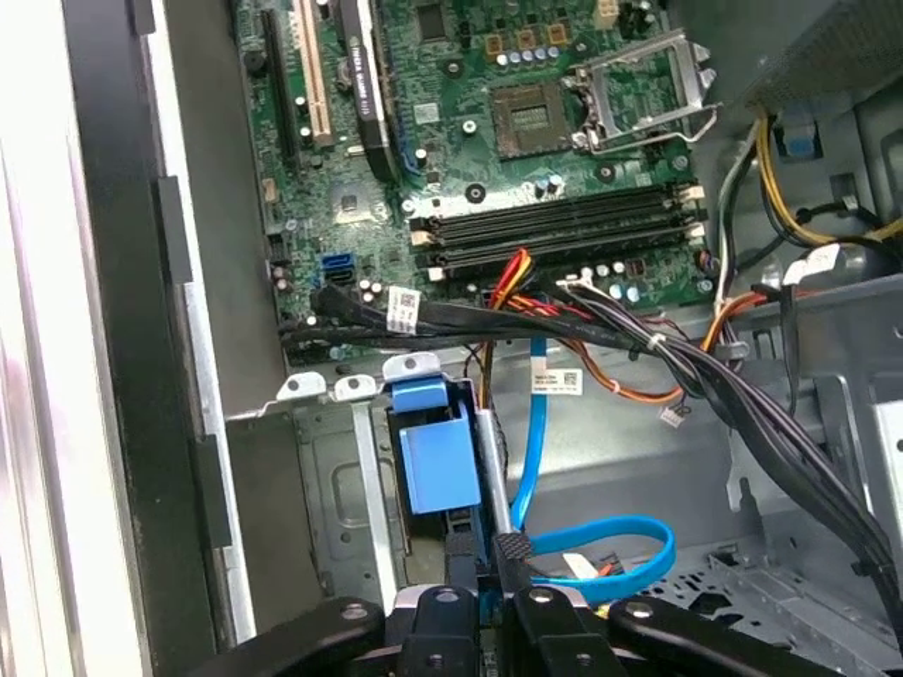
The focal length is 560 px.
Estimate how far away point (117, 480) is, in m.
0.151
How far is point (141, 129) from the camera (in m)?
0.159
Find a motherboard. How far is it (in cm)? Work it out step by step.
Pixel: (433, 137)
Endpoints: (257, 162), (692, 162)
Apparent size = 692 − 257 = 435 px
Real size ≈ 24.7 cm
Distance from the camera = focal length × real size ÷ apparent size = 560 × 24.7 ÷ 435 = 31.8 cm
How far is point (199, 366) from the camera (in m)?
0.161
